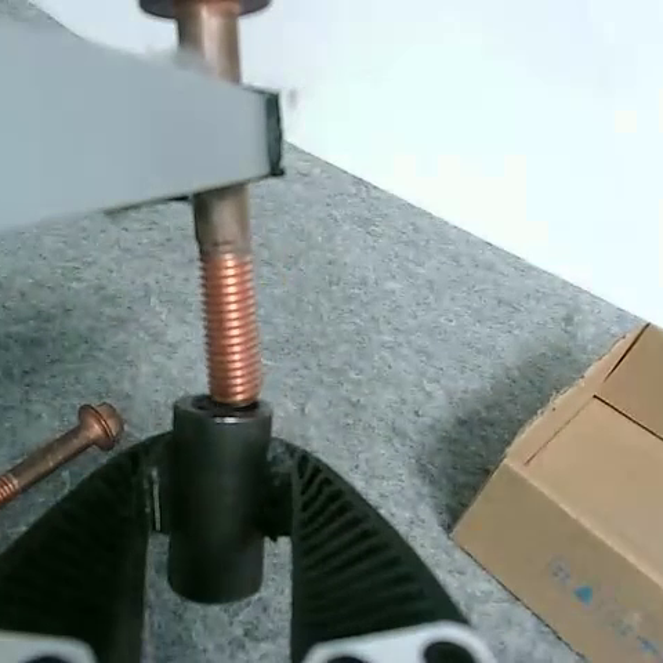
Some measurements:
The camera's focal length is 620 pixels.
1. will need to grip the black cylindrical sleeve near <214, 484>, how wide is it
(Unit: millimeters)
17 millimeters
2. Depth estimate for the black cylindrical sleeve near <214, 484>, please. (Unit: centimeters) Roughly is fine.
11 centimeters
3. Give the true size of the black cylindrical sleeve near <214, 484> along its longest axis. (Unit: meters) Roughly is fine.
0.04 meters
